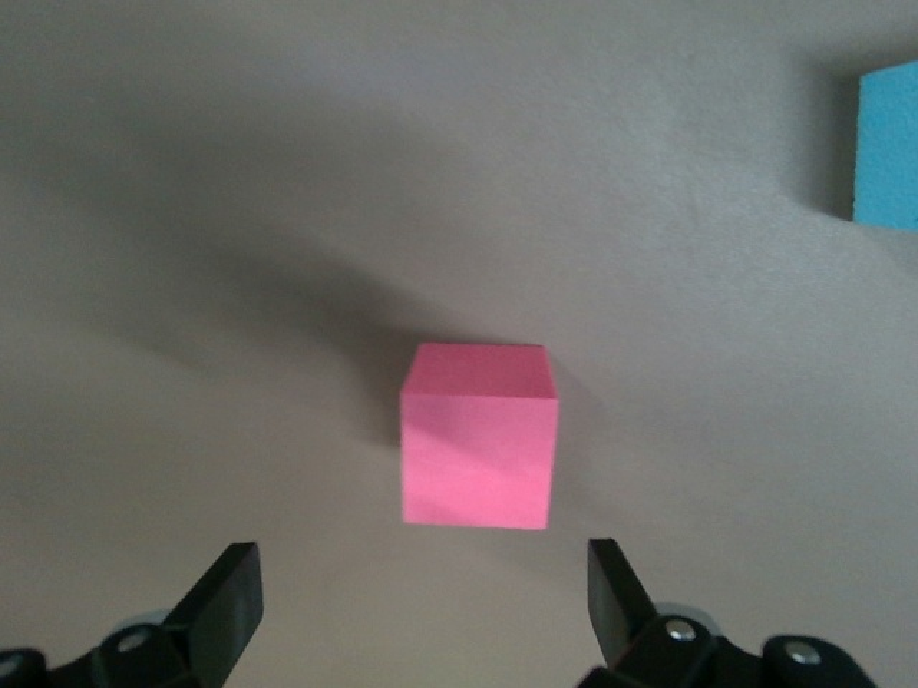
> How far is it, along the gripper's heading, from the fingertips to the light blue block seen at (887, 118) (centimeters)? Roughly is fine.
6 cm
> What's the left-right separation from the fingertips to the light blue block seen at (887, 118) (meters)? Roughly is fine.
0.17 m right
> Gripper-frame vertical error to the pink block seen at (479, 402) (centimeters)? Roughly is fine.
4 cm up
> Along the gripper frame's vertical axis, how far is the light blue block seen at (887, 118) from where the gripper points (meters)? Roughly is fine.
0.14 m up
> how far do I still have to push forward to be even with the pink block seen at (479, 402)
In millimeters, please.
41 mm
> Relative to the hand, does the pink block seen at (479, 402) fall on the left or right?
right
